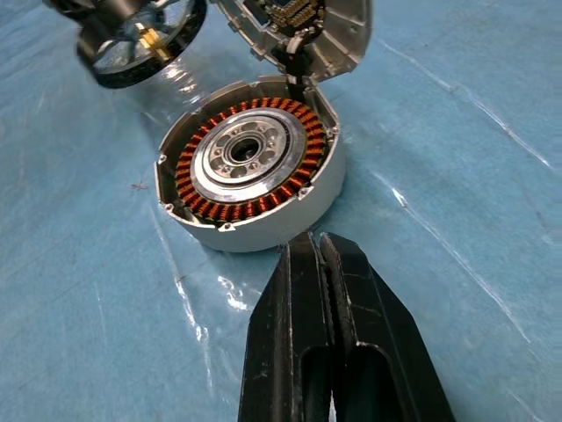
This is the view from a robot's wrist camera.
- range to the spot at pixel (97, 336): 7 inches.
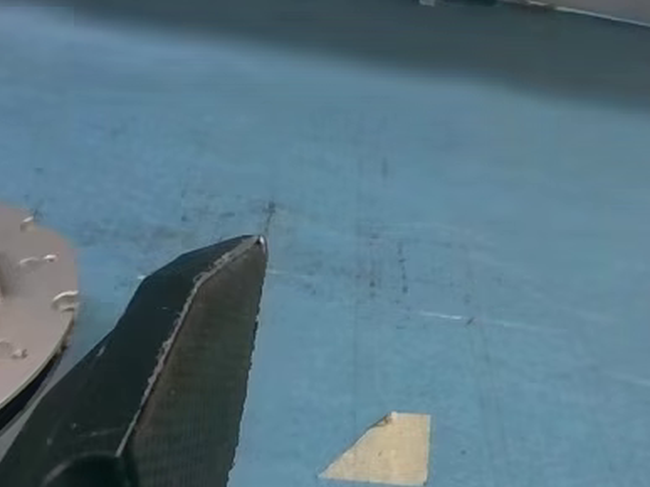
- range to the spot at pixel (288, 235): 11 inches.
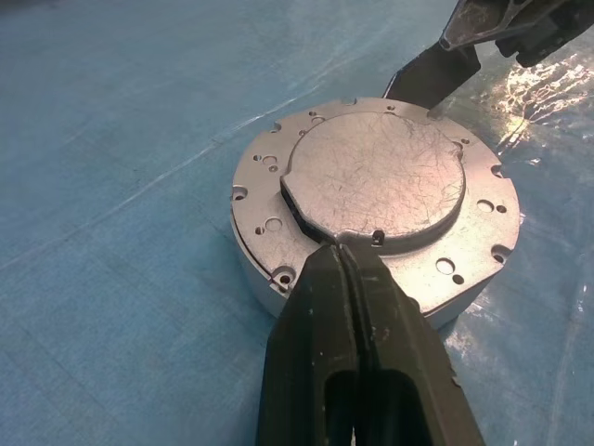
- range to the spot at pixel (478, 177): 5 inches.
